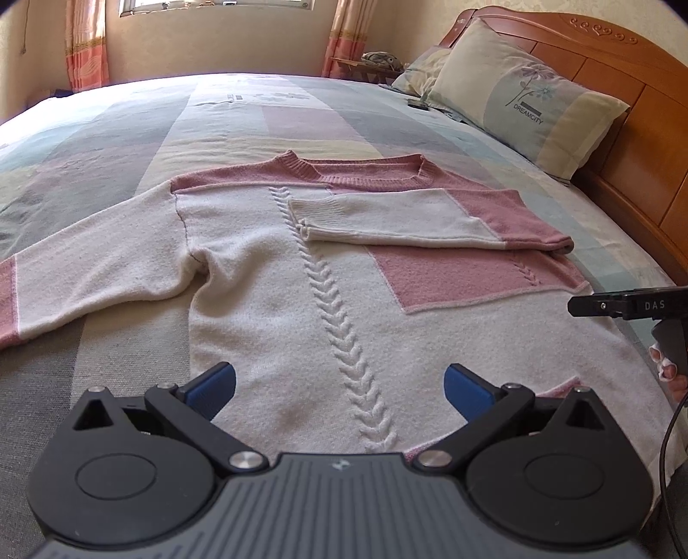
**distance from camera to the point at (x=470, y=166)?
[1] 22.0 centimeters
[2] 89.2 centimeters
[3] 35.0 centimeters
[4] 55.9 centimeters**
[4]

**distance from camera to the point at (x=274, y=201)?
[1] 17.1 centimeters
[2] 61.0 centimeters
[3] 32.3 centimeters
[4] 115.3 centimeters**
[3]

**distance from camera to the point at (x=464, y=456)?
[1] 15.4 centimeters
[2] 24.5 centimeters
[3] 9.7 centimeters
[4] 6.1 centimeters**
[4]

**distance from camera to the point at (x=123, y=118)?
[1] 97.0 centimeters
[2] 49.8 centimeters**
[2]

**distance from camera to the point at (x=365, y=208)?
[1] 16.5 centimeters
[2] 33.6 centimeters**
[2]

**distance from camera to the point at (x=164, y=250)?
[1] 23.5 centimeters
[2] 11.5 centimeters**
[1]

